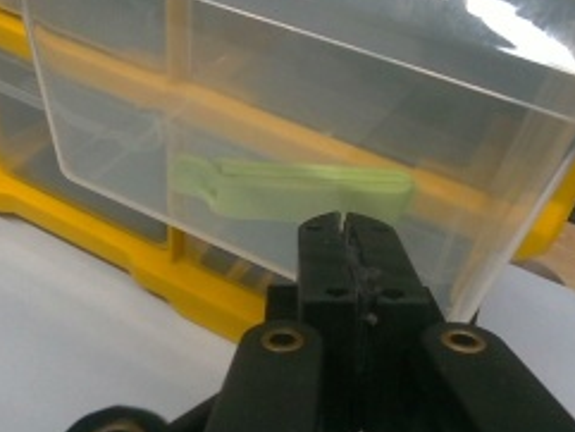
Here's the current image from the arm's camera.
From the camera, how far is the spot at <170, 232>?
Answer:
Along the camera's viewing axis, the spot at <170, 232> is 23.6 cm out.
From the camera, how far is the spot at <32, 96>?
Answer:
Along the camera's viewing axis, the spot at <32, 96> is 21.1 cm out.
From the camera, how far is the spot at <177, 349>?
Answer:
Along the camera's viewing axis, the spot at <177, 349> is 24.2 cm out.
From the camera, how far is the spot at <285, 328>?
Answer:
Along the camera's viewing axis, the spot at <285, 328> is 7.6 cm out.
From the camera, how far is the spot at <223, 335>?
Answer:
Along the camera's viewing axis, the spot at <223, 335> is 24.7 cm out.
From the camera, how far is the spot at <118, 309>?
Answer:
Along the camera's viewing axis, the spot at <118, 309> is 25.4 cm out.
